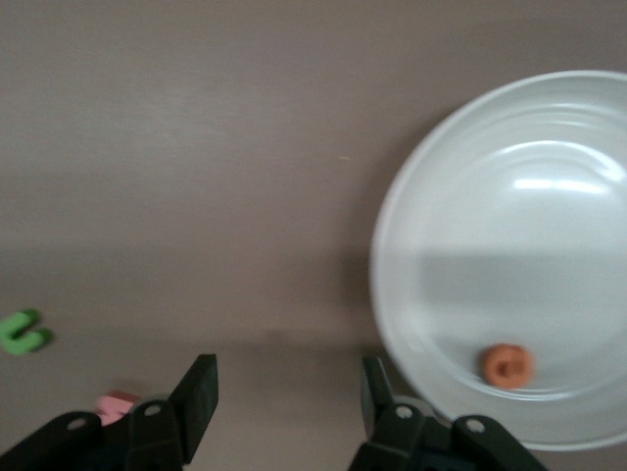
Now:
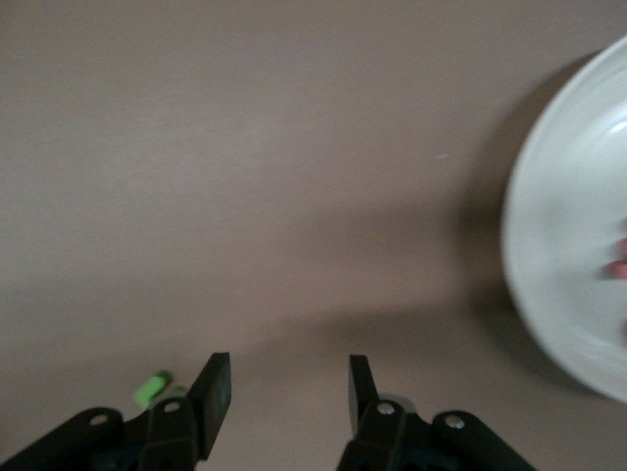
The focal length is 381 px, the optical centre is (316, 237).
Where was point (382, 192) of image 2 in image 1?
[287, 179]
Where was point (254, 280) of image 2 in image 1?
[148, 237]
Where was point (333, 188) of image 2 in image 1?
[242, 165]
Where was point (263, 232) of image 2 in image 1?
[166, 191]
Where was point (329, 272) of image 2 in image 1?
[222, 245]
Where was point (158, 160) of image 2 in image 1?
[79, 98]
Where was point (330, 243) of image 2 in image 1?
[228, 217]
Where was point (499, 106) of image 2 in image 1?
[409, 122]
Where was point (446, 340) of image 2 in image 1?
[320, 336]
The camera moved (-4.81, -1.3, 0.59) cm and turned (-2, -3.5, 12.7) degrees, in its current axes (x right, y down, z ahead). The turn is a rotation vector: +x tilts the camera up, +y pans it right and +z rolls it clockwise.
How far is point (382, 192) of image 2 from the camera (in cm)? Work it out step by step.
Match in image 1: (287, 179)
Lens distortion: small
With the camera's turn undone = (287, 179) rotated by (2, 3.5, -12.7) degrees = (297, 171)
Shift in x = 297 - 382 = -85 px
Pixels from centre = 297 - 316 = -19 px
Depth = (focal length * move right - pixels from centre * move ahead) / shift = (381 * (-4.81) - (-19) * 0.59) / (-85) = (-1832.61 - (-11.21)) / (-85) = -1821.4 / (-85) = 21.4 cm
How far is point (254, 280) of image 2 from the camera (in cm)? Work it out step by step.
Match in image 1: (148, 237)
Lens distortion: small
With the camera's turn undone = (148, 237) rotated by (2, 3.5, -12.7) degrees = (178, 257)
Shift in x = 178 - 254 = -76 px
Pixels from centre = 178 - 316 = -138 px
Depth = (focal length * move right - pixels from centre * move ahead) / shift = (381 * (-4.81) - (-138) * 0.59) / (-76) = (-1832.61 - (-81.42)) / (-76) = -1751.19 / (-76) = 23.0 cm
